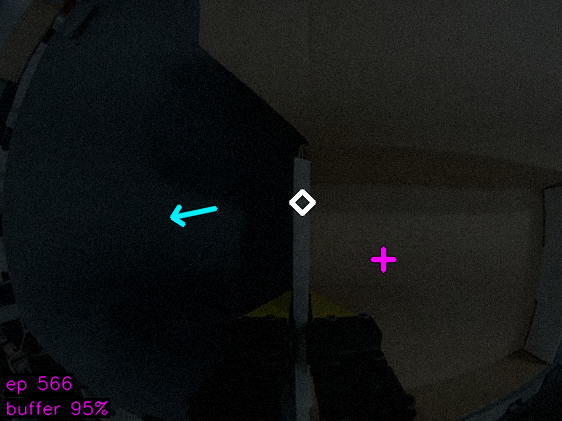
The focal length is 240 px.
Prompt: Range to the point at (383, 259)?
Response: about 4.4 inches

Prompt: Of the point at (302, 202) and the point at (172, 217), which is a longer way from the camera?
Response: the point at (172, 217)

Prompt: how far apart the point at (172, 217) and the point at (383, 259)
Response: about 4.6 inches

